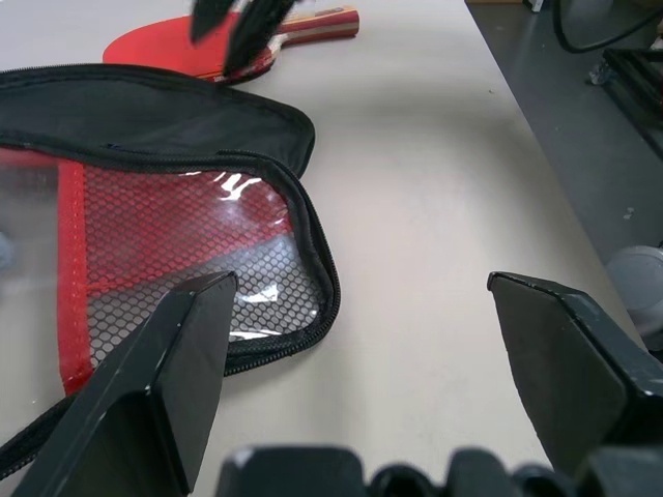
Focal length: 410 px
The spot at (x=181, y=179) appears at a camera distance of 202mm.
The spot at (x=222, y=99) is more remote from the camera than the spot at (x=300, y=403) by 124mm.
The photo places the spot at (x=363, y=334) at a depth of 177mm.
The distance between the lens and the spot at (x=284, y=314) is 173mm.
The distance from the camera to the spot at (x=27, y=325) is 171mm.
